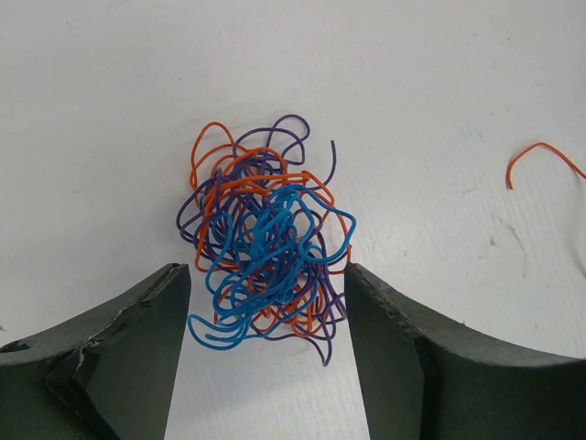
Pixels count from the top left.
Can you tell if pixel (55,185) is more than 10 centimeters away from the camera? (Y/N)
Y.

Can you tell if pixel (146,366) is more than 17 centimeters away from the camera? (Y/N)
N.

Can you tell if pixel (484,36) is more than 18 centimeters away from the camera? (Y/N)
Y.

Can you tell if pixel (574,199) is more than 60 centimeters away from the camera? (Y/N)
N.

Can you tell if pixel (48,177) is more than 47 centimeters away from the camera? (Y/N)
N.

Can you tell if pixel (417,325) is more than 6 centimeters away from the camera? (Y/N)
Y.

